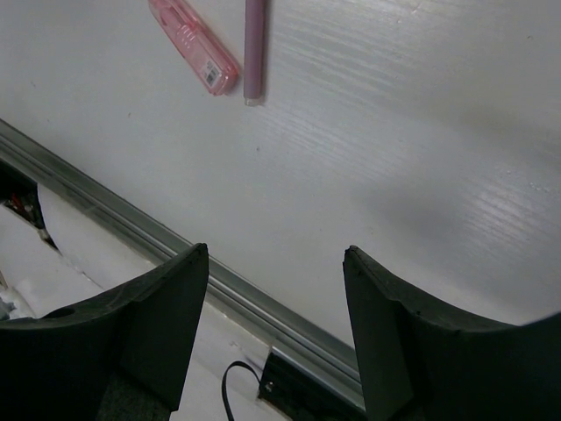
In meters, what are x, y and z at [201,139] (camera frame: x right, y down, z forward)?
(-0.072, -0.057, 0.282)

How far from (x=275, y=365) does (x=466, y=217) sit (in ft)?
0.83

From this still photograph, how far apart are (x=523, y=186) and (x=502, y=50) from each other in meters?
0.07

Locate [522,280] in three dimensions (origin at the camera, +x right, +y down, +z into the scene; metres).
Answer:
(0.135, 0.042, 0.196)

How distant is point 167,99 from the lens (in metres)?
0.28

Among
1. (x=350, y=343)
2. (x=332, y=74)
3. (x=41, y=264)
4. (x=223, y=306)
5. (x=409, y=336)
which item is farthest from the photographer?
(x=41, y=264)

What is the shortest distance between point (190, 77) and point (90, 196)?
27.0 centimetres

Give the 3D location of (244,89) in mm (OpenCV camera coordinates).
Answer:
(-30, -79, 230)

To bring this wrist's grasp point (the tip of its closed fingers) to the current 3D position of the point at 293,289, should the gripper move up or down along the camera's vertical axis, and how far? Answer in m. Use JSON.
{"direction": "down", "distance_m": 0.053}

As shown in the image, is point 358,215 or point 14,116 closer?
point 358,215

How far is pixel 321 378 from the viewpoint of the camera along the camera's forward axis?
33.6 cm

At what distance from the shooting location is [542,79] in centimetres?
15.4

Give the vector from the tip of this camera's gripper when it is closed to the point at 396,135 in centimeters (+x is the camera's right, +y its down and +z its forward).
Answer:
(6.9, -6.1, 5.0)

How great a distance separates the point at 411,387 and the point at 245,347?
1.110 ft

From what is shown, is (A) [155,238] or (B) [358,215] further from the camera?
(A) [155,238]

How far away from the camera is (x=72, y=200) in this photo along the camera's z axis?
18.29 inches

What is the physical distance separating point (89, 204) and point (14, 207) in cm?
20.4

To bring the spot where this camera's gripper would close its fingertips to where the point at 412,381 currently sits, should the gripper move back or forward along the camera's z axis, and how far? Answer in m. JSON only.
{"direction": "back", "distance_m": 0.084}

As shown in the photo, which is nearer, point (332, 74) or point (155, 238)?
point (332, 74)

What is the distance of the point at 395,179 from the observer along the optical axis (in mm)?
210

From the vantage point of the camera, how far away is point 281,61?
8.53 inches

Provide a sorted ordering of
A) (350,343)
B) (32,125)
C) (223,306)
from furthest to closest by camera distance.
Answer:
(32,125) → (223,306) → (350,343)

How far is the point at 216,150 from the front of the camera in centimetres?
27.9

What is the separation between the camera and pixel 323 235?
259 mm

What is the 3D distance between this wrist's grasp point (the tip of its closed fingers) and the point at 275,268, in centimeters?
15.9

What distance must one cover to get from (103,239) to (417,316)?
45.9 cm

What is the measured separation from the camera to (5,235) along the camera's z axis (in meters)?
0.69
